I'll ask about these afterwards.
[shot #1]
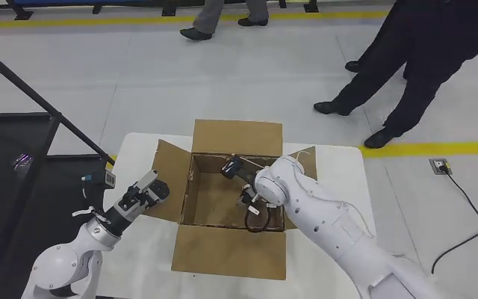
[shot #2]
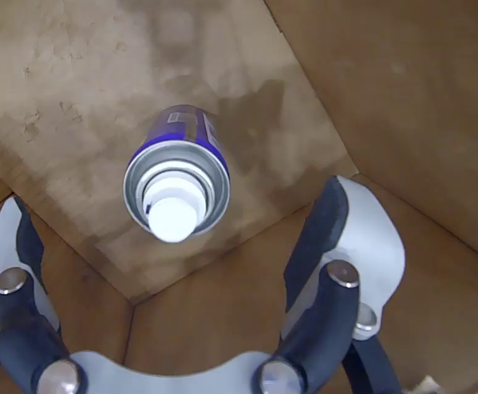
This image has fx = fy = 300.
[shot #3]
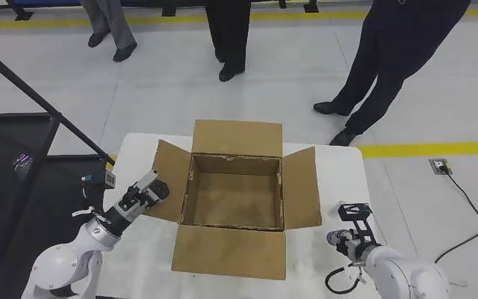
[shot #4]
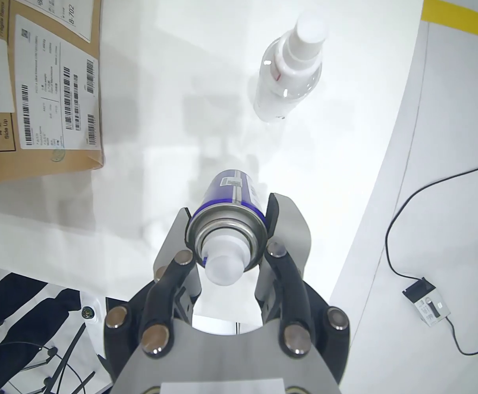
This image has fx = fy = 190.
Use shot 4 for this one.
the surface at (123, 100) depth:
21.9 centimetres.
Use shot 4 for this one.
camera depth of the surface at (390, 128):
21.2 centimetres.
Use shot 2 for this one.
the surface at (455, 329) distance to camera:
12.3 centimetres.
